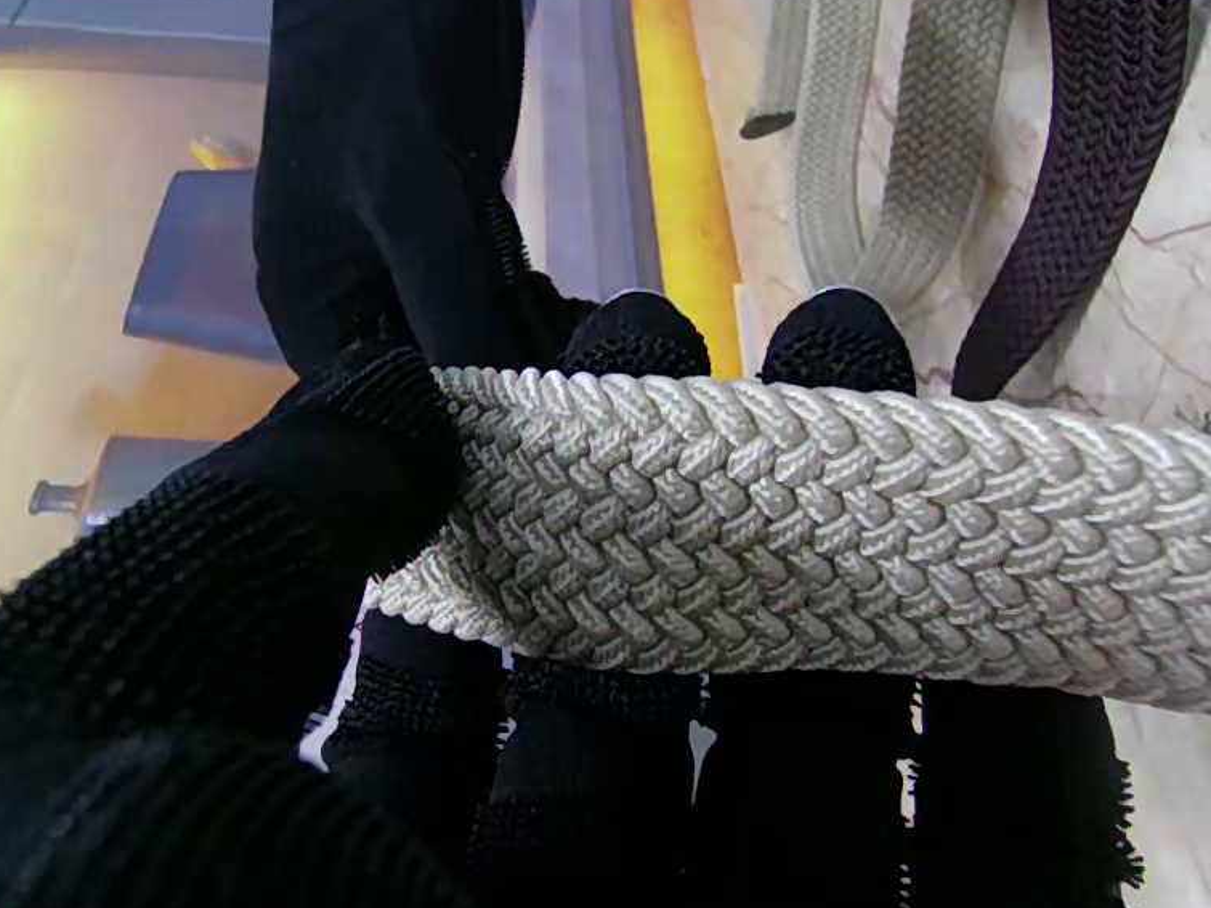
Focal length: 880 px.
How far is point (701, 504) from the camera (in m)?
0.098
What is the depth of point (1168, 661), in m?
0.096
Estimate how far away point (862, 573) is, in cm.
9.7
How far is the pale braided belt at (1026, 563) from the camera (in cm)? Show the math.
True size ~ 3.1 cm
Edges: (1005, 683), (1053, 412)
Size in the image = sqrt((1053 - 1005)**2 + (683 - 412)**2) = 275 px
Distance from the camera = focal length * true size / size in the image = 880 * 3.1 / 275 = 9.9 cm
